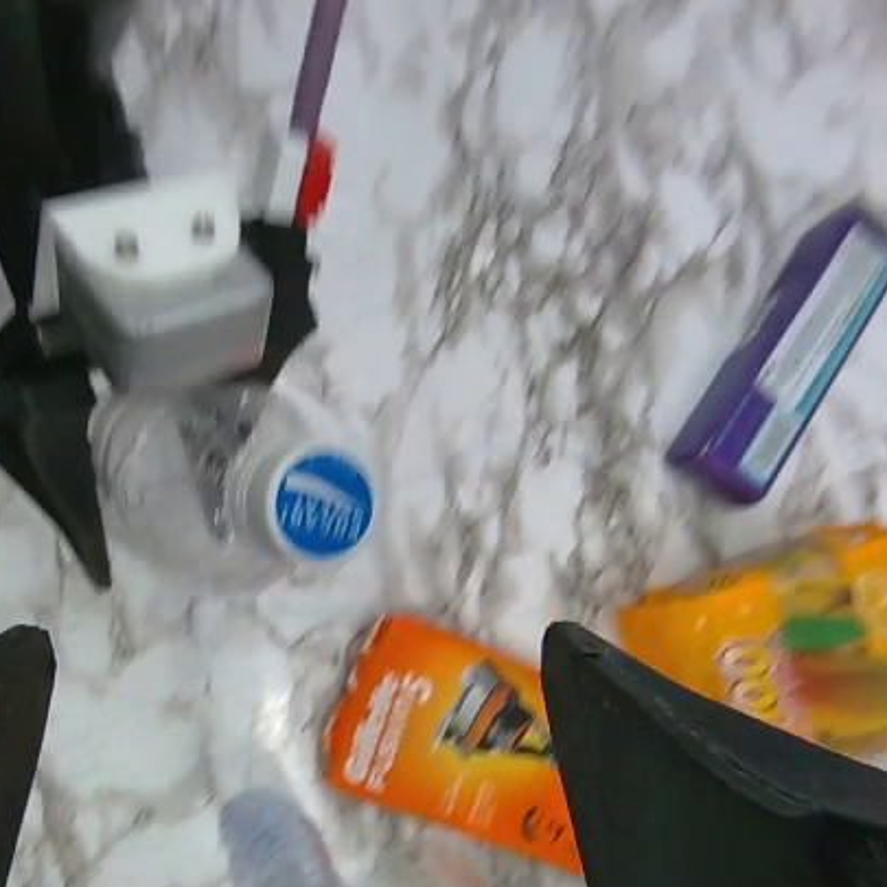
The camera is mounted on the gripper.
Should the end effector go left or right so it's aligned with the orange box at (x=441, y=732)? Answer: right
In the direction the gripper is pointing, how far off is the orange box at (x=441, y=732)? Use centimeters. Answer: 13.7 centimeters
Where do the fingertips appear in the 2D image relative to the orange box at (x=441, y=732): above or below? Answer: above
